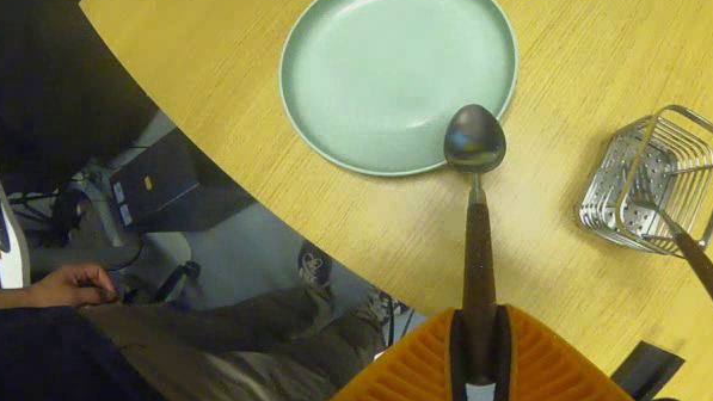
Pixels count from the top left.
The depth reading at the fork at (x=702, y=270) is 14.1 cm.
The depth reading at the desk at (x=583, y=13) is 28.8 cm.
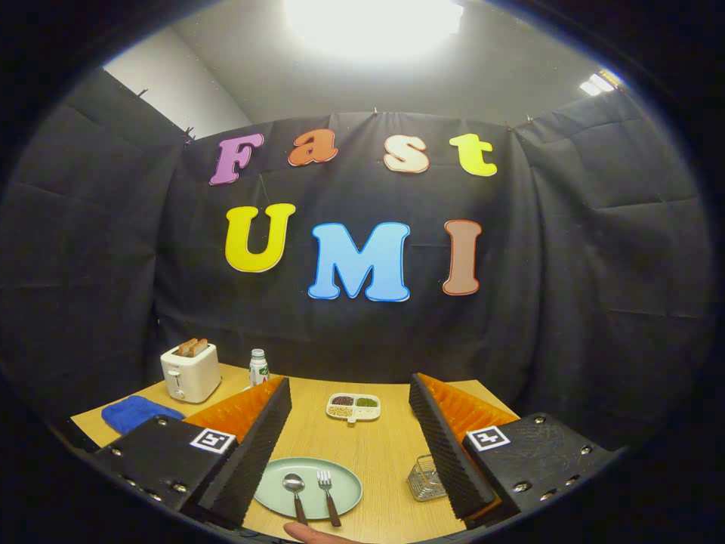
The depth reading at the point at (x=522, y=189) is 82.5 cm.
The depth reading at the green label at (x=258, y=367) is 60.1 cm.
